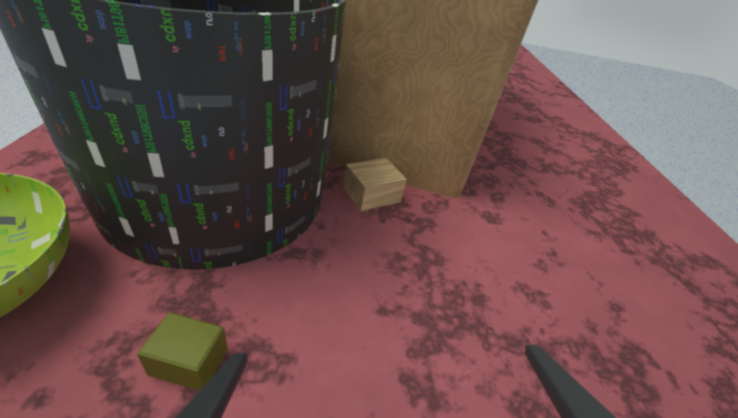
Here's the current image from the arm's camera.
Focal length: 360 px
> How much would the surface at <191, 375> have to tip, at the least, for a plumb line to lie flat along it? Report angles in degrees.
0
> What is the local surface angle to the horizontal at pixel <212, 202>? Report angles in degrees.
88
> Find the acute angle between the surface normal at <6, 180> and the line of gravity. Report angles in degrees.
86
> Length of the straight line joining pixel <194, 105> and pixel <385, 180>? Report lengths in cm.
21.3
